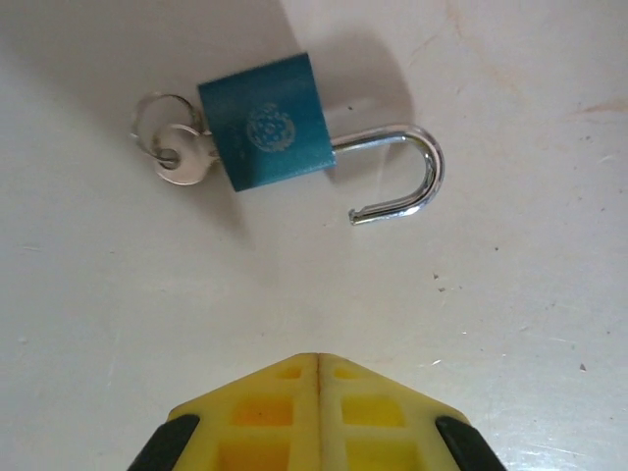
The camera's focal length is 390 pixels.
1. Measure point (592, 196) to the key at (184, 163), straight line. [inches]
About 3.9in
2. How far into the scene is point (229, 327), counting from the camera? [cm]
About 10.5cm
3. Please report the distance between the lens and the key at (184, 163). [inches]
About 3.7in
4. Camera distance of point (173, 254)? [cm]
About 10.0cm
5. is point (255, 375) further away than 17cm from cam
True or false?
False
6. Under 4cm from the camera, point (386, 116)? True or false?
False
